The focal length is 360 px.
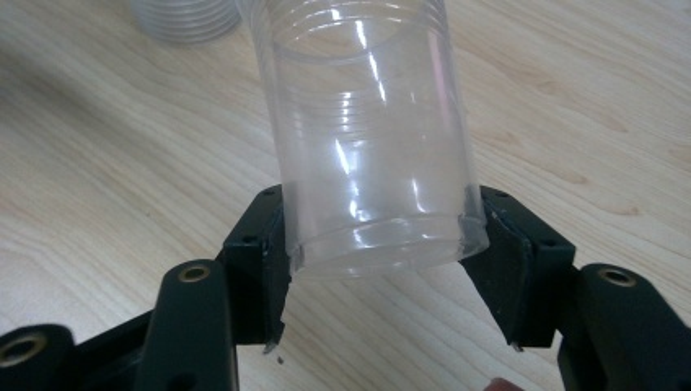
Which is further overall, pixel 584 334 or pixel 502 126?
pixel 502 126

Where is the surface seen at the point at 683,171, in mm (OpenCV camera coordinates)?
(220, -15, 228)

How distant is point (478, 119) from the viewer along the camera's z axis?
22.8cm

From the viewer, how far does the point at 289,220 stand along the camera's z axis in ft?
0.269

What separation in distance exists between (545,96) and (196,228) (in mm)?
239

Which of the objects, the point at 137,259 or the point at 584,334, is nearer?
the point at 584,334

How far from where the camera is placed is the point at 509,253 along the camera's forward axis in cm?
7.8

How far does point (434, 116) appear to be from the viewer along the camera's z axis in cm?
7.9

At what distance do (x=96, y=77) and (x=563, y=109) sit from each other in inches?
11.79

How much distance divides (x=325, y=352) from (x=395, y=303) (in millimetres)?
40

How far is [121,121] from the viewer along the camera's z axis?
0.199 m

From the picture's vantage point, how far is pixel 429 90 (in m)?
0.079

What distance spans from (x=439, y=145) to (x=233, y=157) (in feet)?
0.475

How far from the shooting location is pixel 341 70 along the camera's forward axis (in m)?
0.078

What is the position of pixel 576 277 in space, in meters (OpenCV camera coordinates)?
(0.045, 0.016, 0.069)

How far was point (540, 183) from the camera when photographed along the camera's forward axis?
0.697 ft

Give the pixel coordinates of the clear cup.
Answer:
[370, 153]

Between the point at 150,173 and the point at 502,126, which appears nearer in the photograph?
the point at 150,173
